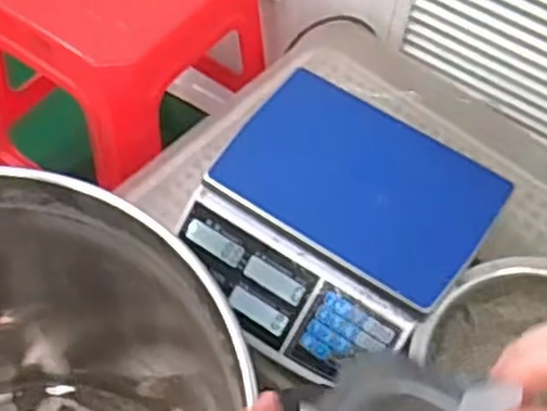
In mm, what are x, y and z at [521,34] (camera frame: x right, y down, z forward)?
(333, -230, 1066)

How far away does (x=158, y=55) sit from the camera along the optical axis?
94.3 centimetres

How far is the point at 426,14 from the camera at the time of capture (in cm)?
111.1

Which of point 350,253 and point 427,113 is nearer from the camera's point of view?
point 350,253

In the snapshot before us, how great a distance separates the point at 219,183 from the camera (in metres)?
0.80

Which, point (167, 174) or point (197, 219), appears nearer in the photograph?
point (197, 219)

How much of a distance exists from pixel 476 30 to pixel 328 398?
810mm

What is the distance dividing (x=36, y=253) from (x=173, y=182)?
0.662ft

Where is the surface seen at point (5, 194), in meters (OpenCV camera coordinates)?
(-0.264, -0.011, 0.777)

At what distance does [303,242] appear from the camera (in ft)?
2.58

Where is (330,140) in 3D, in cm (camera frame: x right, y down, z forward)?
(6.2, -7.0, 85.6)

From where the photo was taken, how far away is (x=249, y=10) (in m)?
1.06

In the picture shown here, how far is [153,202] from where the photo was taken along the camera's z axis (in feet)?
3.00

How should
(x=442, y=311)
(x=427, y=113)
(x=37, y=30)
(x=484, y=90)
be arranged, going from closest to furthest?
(x=442, y=311) < (x=37, y=30) < (x=427, y=113) < (x=484, y=90)

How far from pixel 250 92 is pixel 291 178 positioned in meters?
0.23

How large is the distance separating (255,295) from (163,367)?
42.2 centimetres

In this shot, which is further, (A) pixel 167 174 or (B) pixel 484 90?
(B) pixel 484 90

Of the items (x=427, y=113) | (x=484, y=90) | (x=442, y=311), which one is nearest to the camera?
(x=442, y=311)

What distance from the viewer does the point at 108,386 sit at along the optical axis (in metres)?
1.16

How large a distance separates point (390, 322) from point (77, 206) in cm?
32.7

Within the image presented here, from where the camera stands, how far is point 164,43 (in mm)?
941

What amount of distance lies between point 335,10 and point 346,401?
0.86 metres

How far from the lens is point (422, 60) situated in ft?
3.82
